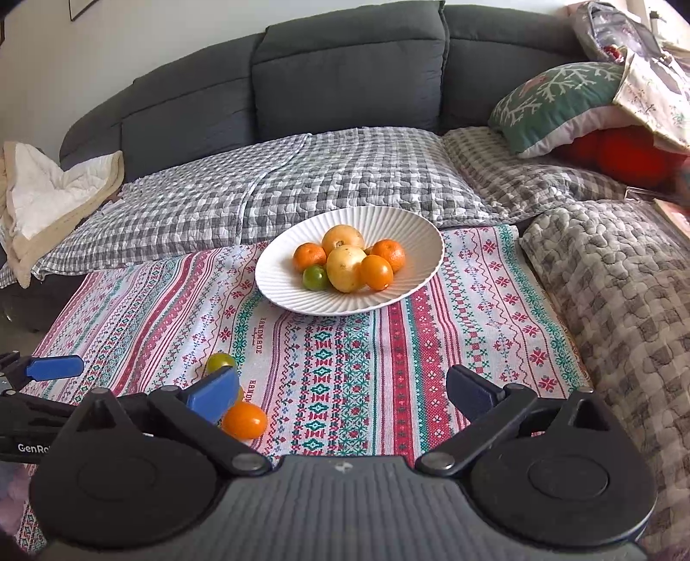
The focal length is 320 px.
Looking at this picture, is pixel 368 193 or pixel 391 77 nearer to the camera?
pixel 368 193

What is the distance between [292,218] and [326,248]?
0.392ft

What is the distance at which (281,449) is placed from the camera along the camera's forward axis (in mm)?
224

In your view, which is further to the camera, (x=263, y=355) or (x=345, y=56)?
(x=345, y=56)

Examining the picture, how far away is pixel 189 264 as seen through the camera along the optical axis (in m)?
0.453

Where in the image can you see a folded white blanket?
(43,194)

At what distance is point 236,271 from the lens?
1.364 ft

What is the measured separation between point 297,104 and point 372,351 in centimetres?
79.9

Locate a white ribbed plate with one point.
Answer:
[388,224]

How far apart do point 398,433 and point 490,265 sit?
0.228 metres

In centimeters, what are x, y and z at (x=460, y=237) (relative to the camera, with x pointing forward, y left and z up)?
(36.5, -14.2, 6.7)

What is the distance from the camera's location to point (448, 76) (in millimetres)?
697

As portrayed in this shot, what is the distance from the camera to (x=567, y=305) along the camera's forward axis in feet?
0.909

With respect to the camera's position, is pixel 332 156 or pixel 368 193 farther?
pixel 332 156

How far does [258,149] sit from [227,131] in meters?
0.184

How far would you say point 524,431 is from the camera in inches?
2.87

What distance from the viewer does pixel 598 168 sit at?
385 mm

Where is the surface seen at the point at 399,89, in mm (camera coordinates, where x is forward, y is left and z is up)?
(721, -150, 539)

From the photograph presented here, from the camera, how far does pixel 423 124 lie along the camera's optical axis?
76.8 centimetres
